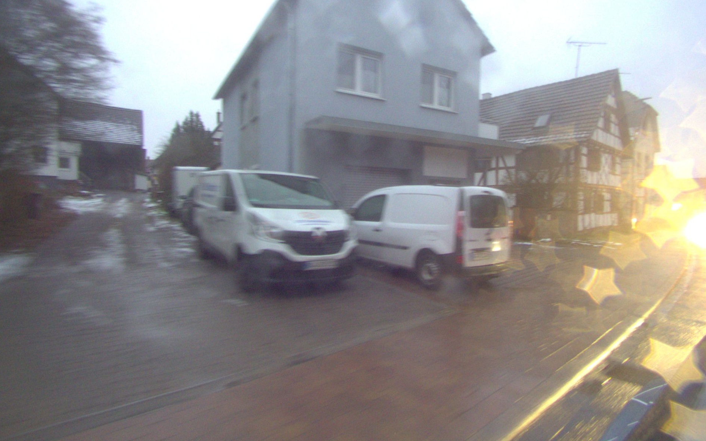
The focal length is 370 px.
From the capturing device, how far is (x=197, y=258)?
819cm

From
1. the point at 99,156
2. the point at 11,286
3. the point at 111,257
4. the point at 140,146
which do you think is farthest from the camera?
the point at 140,146

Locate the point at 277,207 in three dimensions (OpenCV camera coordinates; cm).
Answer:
(-118, -19, 574)

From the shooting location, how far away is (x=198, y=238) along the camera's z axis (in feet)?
27.8

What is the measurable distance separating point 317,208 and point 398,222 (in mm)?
1726

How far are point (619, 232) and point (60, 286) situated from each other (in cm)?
2407

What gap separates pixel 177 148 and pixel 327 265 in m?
21.8

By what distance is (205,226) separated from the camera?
785 cm

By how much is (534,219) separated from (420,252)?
13.0 metres

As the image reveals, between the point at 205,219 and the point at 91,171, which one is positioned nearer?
the point at 205,219

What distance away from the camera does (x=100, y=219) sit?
53.3 feet

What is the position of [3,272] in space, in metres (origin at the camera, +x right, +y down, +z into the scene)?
(-5.78, 0.83, 6.02)

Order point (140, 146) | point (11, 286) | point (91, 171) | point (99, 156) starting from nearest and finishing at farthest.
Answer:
point (11, 286) → point (99, 156) → point (140, 146) → point (91, 171)

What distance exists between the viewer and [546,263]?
32.0ft

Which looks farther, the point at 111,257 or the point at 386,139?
the point at 386,139

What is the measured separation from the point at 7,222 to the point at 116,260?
5743 mm

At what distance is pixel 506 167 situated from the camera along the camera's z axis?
21373mm

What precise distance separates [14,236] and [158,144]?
17.7 metres

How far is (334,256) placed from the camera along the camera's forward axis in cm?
560

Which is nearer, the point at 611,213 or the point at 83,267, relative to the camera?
the point at 83,267

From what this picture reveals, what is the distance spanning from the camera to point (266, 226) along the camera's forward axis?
544cm

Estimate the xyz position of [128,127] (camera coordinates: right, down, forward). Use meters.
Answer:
(-26.60, -10.62, 43.09)

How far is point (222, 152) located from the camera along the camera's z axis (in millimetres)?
18812
